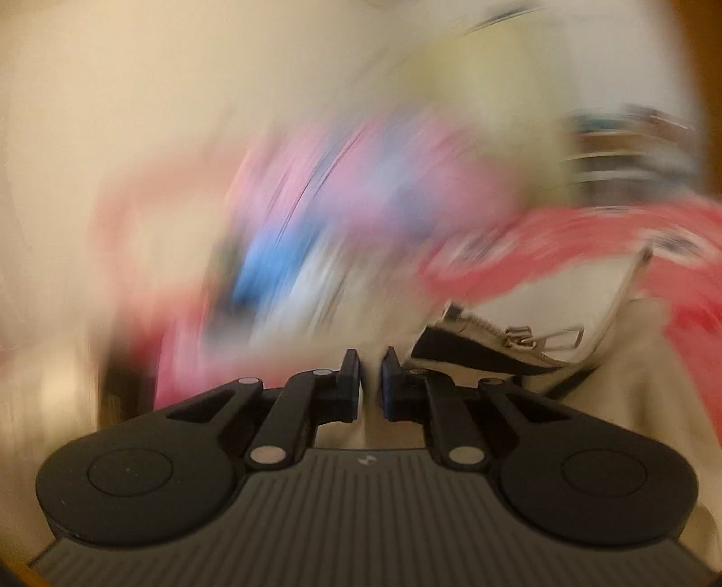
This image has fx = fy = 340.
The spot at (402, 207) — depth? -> 38.9in.
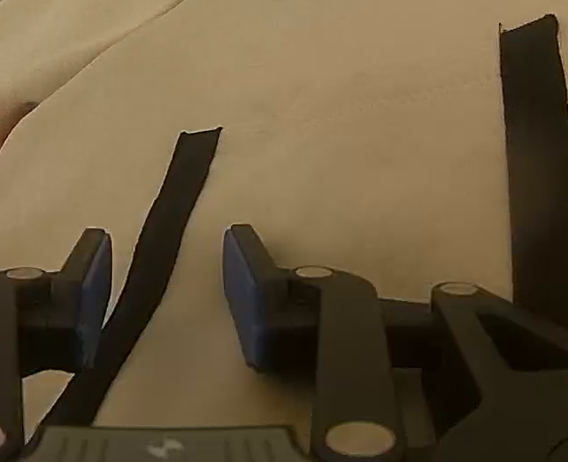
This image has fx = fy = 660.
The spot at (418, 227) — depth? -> 5.1in.
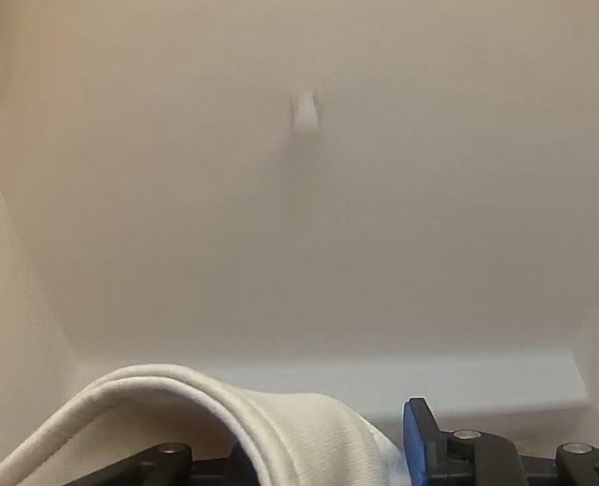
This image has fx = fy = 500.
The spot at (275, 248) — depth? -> 81.6in.
